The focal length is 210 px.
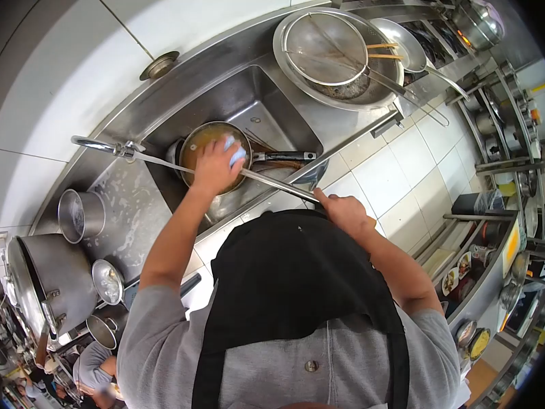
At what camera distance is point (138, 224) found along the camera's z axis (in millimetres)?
543

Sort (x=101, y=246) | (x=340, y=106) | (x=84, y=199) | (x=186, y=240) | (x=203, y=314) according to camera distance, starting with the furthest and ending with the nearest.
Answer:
1. (x=101, y=246)
2. (x=84, y=199)
3. (x=340, y=106)
4. (x=186, y=240)
5. (x=203, y=314)

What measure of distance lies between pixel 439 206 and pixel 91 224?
2.275 meters

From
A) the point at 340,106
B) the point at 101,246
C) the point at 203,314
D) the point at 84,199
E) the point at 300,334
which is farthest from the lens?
the point at 101,246

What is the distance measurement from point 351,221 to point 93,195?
0.814 meters

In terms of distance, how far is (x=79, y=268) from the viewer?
0.453 metres

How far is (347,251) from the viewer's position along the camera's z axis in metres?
0.299

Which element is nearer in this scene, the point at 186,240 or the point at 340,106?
the point at 186,240

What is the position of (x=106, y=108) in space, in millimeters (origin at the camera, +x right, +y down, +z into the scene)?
(-423, -251, 371)

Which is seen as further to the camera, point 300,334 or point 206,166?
point 206,166

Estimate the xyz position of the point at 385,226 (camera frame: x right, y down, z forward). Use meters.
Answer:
(0.856, 0.166, 1.415)

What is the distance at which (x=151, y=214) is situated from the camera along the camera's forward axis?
1.785 feet

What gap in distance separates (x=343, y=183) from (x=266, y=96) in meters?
0.836

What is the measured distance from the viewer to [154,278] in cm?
31.6

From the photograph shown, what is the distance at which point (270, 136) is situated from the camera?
80.2 cm

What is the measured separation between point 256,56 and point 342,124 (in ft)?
1.099

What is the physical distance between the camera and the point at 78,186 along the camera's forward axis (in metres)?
0.473

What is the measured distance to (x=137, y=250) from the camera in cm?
54.2

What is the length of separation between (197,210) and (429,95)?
1.010 meters

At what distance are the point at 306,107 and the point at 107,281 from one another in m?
0.858

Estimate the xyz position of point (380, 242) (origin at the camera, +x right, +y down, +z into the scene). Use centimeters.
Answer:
(23.3, 8.1, 40.2)

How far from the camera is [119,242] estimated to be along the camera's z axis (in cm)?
54.4

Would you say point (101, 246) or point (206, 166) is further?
point (101, 246)
